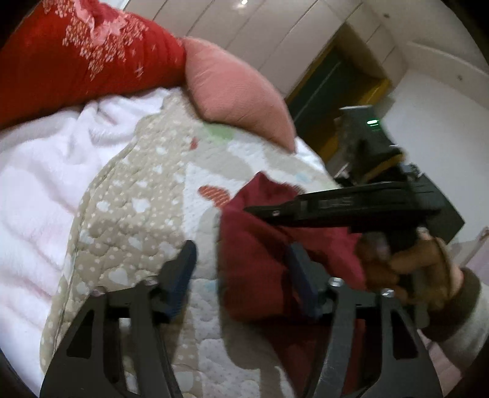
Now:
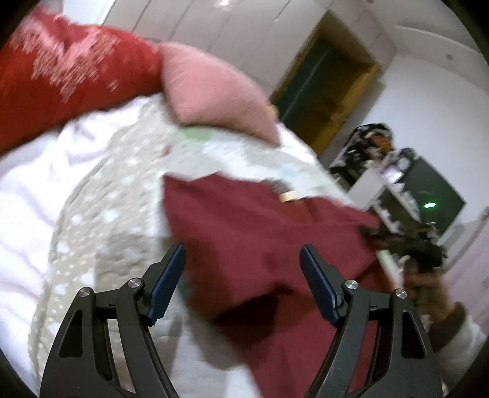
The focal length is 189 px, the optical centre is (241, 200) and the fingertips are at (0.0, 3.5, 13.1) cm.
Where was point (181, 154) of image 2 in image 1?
[208, 150]
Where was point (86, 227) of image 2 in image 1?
[113, 216]
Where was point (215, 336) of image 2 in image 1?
[252, 337]
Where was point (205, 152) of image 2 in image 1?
[230, 150]
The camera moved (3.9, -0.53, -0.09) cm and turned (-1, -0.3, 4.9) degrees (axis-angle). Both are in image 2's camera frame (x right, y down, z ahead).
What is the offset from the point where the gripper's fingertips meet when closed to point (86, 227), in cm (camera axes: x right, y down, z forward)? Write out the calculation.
Same point in image 1: (113, 216)
Lens distortion: too large to triangulate
Depth by eye ≈ 11.9 cm
Right of the camera ≈ -13.3 cm
Down from the camera ≈ 2.4 cm
Offset = (right, down, depth) − fingertips = (-13.3, 2.4, 11.9) − (0.0, 3.5, 13.1) = (-13.3, -1.1, -1.2) cm
Would closing now pinch that exact spot? no
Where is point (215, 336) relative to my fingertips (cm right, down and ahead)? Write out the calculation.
Same point in image 1: (252, 337)
Lens distortion: too large to triangulate
Depth by eye ≈ 11.8 cm
Right of the camera ≈ -2.1 cm
Down from the camera ≈ 10.6 cm
Offset = (right, down, depth) − fingertips = (-2.1, 10.6, 11.8) − (0.0, 3.5, 13.1) = (-2.1, 7.1, -1.3) cm
Would closing now pinch that exact spot? no
